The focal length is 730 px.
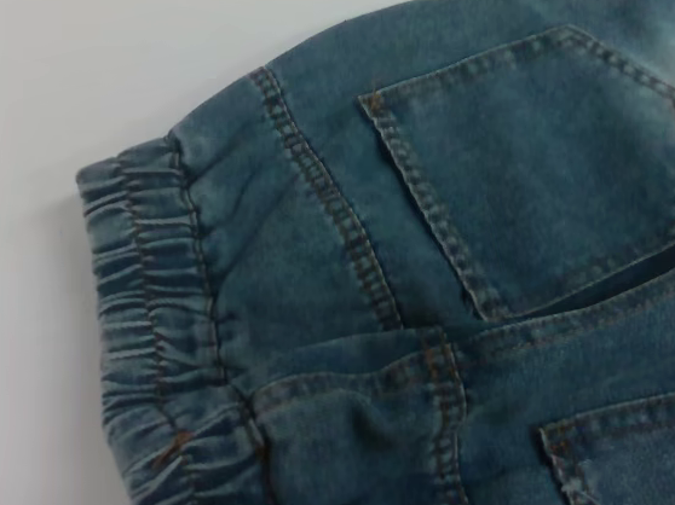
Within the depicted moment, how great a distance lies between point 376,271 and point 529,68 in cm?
13.2

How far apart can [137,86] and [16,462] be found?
0.584ft

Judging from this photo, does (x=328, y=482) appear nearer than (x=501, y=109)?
Yes

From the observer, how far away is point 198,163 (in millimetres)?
307

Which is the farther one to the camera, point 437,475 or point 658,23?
point 658,23

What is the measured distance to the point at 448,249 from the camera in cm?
29.1

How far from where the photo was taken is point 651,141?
0.323 metres

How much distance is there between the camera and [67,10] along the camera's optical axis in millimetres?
375

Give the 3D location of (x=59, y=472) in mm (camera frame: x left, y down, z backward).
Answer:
(98, 78, -262)

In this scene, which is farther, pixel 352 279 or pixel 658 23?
pixel 658 23

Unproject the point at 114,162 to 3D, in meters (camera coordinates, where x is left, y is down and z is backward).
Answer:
(0.093, -0.038, -0.306)

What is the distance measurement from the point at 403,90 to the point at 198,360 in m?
0.151

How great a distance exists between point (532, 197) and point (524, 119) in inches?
1.64

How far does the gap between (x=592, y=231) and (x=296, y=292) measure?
0.123 metres

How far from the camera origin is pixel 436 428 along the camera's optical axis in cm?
25.0

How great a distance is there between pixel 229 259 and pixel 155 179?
0.159 feet

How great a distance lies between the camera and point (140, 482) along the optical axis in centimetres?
24.8

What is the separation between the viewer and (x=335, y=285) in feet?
0.918

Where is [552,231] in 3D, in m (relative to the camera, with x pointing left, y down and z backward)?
(-0.087, -0.009, -0.301)

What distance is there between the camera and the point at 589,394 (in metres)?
0.260

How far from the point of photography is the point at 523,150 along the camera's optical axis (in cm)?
32.0
